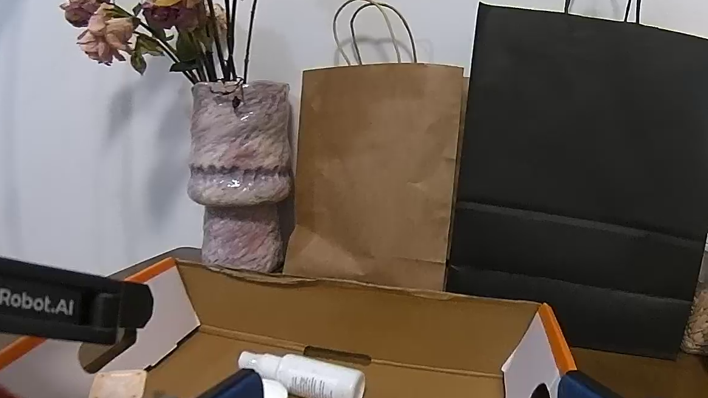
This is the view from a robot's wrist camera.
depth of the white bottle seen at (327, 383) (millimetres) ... 300
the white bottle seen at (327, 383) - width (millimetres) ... 29
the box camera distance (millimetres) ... 369
